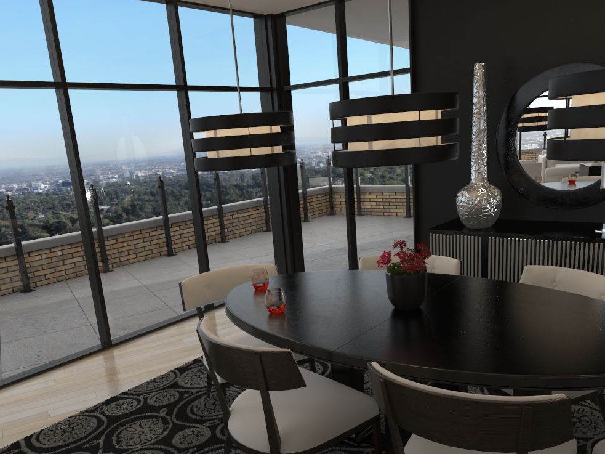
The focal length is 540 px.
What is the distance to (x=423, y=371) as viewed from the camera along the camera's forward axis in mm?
1797

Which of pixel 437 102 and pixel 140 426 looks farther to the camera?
pixel 140 426

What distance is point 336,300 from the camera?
2627 mm

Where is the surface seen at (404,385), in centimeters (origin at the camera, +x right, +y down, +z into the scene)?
(31, 48, 162)

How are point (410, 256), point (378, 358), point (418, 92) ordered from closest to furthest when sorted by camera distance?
1. point (378, 358)
2. point (410, 256)
3. point (418, 92)

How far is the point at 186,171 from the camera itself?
4.96m

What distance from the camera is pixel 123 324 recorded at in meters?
4.51

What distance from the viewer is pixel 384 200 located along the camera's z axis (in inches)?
206

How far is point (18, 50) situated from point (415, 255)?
3.14 m

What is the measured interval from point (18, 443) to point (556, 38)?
4450 mm

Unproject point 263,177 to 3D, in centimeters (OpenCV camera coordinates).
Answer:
(-41, -51, 573)

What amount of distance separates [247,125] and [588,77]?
150 cm

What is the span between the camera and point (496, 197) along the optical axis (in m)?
4.13

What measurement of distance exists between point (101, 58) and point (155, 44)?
531mm

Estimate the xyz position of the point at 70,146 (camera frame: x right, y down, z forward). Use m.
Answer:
(-1.72, -0.59, 4.12)

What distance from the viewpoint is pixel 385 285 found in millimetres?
2819

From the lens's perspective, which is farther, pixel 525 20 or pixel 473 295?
pixel 525 20

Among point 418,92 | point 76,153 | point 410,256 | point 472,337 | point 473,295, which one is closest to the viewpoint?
point 472,337

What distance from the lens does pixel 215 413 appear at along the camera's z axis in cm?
311

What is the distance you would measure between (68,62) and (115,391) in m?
2.40

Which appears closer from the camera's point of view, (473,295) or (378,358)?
(378,358)

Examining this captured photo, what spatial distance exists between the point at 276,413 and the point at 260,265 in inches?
50.4

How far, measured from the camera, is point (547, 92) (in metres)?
4.18
